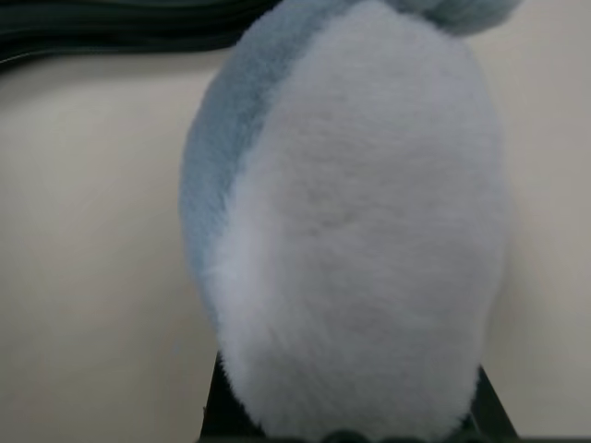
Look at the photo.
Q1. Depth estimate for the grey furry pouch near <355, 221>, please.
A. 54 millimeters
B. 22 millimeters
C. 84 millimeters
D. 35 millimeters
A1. A

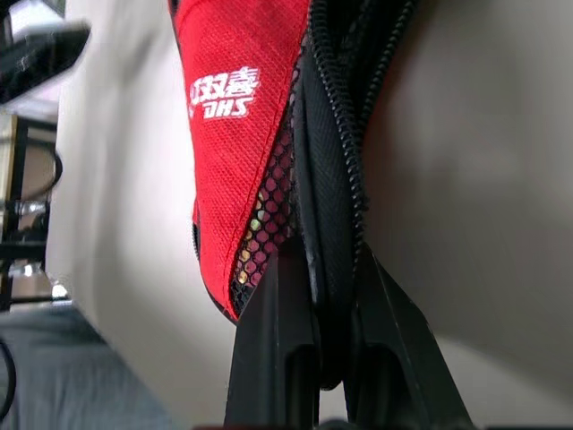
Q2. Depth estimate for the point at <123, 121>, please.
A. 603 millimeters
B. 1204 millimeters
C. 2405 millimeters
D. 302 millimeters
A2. D

